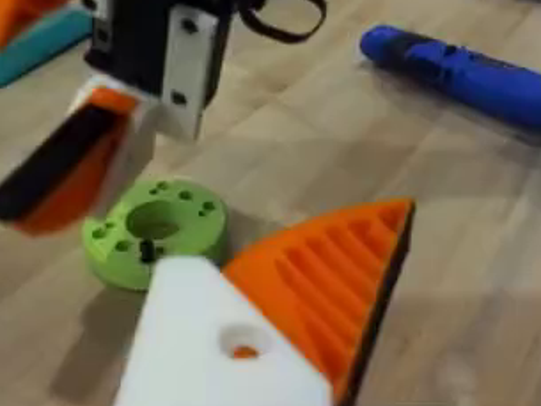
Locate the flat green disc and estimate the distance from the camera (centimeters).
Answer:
[153,227], 43.0 centimeters

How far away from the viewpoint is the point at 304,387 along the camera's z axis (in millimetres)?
102

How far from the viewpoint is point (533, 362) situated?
34.9cm

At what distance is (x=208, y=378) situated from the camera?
0.103m

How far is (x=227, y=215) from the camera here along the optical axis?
0.424 metres

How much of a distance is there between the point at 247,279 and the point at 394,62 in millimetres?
495

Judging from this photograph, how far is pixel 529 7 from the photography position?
74.2 centimetres

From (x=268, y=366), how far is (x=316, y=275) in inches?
1.26

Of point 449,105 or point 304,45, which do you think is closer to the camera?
point 449,105

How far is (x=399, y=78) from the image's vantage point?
60.2 cm

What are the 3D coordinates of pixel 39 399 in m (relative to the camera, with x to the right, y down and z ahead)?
(-0.114, 0.098, 0.336)

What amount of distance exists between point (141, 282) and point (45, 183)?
135 millimetres

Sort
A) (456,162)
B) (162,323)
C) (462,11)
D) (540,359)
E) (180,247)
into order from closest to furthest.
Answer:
(162,323) < (540,359) < (180,247) < (456,162) < (462,11)

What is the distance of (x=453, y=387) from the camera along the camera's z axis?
1.107 ft

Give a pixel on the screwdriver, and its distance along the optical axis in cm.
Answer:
[474, 75], 53.4 cm

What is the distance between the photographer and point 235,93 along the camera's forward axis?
0.577 metres

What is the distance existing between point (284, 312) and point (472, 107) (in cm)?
47.5

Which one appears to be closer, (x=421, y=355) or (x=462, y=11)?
(x=421, y=355)

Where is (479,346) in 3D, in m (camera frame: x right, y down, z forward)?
(0.118, 0.081, 0.358)
